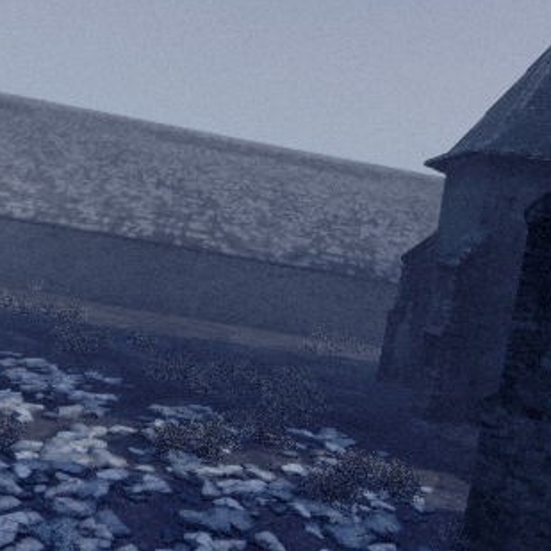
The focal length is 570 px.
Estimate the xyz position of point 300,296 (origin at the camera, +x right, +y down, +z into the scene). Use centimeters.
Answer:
(110, 72, 2634)

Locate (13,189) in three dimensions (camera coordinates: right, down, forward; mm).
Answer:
(-11847, -4021, 25300)

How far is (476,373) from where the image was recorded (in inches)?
626

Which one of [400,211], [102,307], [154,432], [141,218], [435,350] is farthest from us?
[400,211]

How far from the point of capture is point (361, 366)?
21.1 meters

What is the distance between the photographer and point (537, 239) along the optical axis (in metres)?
8.10

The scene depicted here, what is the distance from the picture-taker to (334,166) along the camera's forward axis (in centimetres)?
3210

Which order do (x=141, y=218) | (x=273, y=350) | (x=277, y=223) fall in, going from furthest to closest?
1. (x=277, y=223)
2. (x=141, y=218)
3. (x=273, y=350)

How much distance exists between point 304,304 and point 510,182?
41.6ft

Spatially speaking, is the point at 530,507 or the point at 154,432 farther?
the point at 154,432

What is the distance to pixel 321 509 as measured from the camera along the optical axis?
30.5ft

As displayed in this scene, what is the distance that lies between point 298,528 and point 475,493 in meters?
2.51

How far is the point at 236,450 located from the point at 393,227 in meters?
20.1

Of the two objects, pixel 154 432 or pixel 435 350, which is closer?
pixel 154 432

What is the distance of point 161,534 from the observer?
7.90 metres

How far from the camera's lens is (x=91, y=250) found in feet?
82.0

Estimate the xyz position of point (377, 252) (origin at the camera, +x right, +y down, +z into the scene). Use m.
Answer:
(4.87, -1.35, 27.71)

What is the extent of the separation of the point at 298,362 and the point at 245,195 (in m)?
11.5

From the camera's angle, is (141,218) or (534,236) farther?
(141,218)

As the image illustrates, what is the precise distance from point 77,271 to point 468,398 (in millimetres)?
16772

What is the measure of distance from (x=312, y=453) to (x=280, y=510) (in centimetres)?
261

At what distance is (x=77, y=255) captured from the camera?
24.9 meters

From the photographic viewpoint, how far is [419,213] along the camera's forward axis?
30.6 metres
